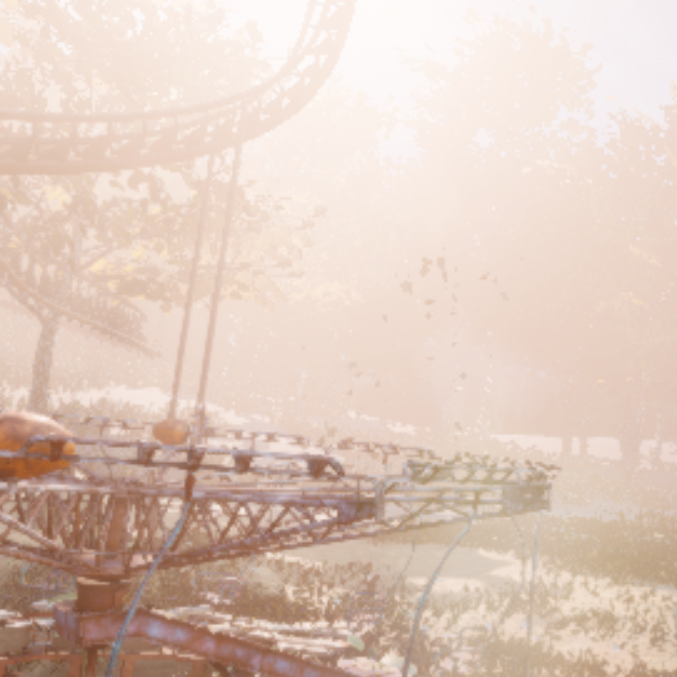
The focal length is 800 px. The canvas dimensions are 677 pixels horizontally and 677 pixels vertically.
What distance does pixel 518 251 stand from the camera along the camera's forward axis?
66011 millimetres

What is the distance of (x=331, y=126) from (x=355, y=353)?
1999cm

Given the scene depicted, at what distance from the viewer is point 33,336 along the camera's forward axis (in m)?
79.2

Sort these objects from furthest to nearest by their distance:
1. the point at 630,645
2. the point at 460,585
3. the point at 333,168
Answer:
the point at 333,168 > the point at 460,585 > the point at 630,645

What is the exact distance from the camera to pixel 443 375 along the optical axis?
74505 millimetres

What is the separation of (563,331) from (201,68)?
38.3 metres

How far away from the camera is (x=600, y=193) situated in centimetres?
6892

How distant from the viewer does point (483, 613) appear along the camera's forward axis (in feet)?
63.3

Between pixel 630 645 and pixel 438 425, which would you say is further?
pixel 438 425

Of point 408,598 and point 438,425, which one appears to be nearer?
point 408,598

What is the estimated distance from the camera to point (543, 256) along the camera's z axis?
64.7 metres

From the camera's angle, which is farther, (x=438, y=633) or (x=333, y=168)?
(x=333, y=168)

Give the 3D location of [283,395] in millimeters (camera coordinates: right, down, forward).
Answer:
(-4159, 4652, 71145)

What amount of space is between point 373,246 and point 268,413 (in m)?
16.1

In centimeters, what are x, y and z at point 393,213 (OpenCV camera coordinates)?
(507, -1080, 6703)

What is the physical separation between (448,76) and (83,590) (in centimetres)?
6770

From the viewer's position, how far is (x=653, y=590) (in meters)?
20.7

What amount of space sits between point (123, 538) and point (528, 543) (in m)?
19.7

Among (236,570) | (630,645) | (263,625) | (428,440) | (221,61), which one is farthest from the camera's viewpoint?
(428,440)

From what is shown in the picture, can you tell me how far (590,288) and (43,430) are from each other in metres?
60.4

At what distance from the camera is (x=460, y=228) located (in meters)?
66.3

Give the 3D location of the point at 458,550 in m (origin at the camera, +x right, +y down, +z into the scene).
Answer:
(4.15, 6.89, 26.67)

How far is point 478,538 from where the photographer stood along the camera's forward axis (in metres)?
28.6
